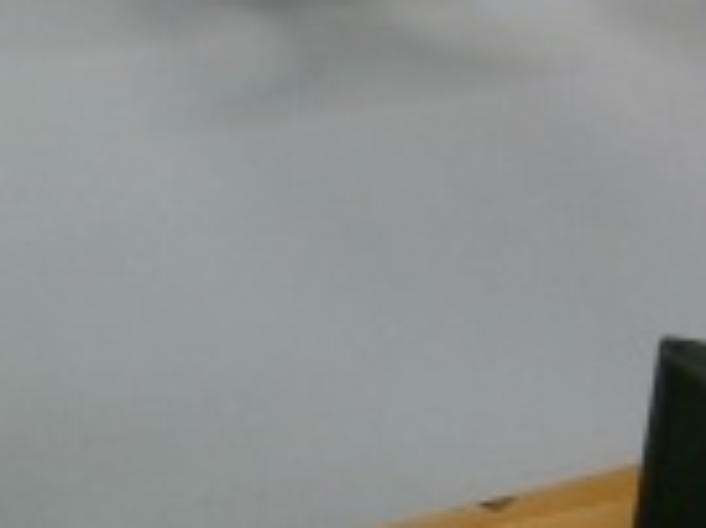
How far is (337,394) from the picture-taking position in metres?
0.196

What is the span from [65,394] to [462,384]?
0.070m

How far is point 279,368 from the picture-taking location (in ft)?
0.649

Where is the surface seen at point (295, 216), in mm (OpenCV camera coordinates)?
(-12, -9, 228)

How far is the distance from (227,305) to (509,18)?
0.444ft

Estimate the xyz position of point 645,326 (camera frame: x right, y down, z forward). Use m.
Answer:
(0.054, 0.012, 0.228)

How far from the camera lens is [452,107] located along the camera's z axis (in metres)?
0.268

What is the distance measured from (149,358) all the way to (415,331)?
1.98 inches

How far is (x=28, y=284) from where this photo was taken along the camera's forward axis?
19.7cm

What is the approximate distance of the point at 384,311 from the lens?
0.703ft

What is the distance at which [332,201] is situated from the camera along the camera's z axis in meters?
0.234

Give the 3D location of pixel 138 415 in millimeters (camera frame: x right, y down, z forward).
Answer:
(-35, 25, 183)

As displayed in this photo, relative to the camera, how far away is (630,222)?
9.87 inches

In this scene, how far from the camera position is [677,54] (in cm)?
30.8

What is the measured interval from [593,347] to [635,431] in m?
0.019

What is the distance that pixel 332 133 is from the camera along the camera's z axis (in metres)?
0.251
